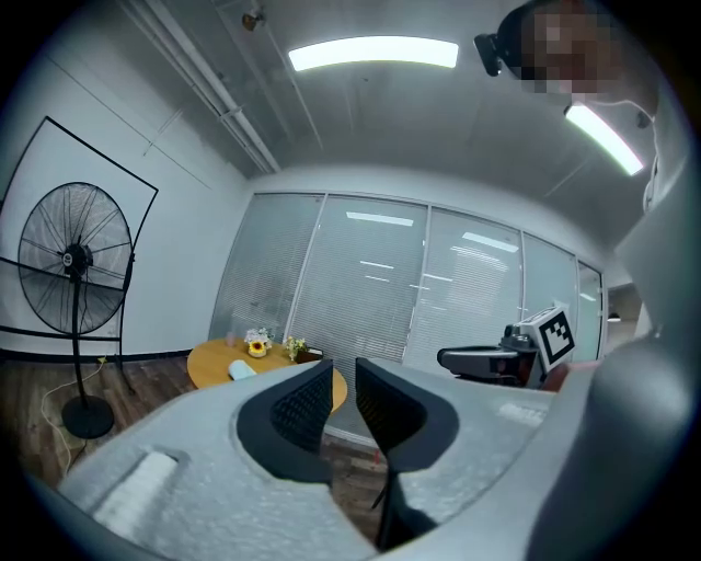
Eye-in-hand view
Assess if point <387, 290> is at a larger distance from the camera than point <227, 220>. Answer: no
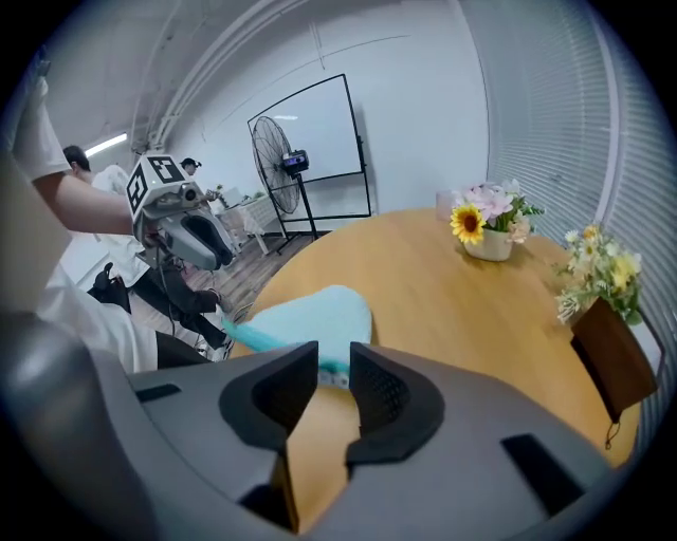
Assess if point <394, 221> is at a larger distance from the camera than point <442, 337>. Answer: yes
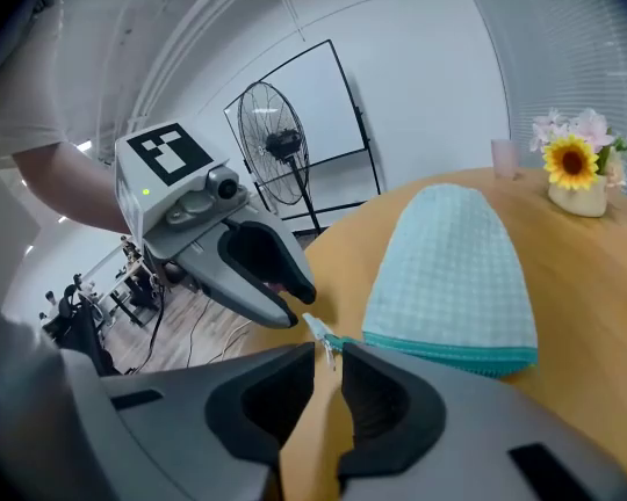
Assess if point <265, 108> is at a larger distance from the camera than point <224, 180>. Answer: yes
